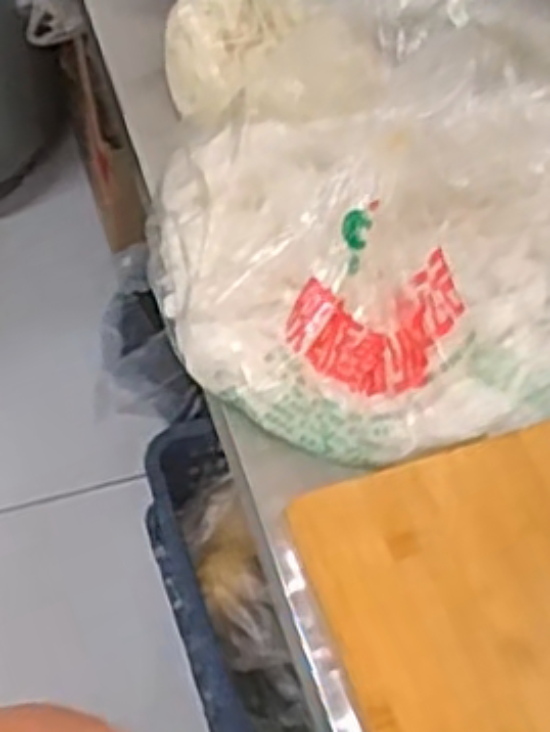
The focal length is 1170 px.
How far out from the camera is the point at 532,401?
0.65m

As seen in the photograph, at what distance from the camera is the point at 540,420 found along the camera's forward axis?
652 mm

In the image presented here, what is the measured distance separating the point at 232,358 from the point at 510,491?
0.16 meters

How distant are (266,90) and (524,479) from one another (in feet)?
0.90

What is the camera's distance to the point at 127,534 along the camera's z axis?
1.36 metres

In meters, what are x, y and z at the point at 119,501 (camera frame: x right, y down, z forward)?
(-0.185, 0.161, 1.384)

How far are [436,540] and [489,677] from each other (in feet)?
0.23

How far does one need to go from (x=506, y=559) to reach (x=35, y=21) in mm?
857

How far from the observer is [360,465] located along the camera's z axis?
63.6cm

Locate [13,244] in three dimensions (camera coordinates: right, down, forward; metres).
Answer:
(-0.350, -0.163, 1.532)

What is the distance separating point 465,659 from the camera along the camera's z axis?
583 millimetres

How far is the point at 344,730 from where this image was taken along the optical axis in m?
0.58

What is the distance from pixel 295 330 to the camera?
2.068 ft

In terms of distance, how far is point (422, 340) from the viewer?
63.7 cm

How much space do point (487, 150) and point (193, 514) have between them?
615mm

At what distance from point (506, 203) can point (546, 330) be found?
0.08 meters

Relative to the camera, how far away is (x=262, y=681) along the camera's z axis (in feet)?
3.56

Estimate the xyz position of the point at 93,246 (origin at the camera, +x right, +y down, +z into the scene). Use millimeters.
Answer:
(-243, -160, 1538)
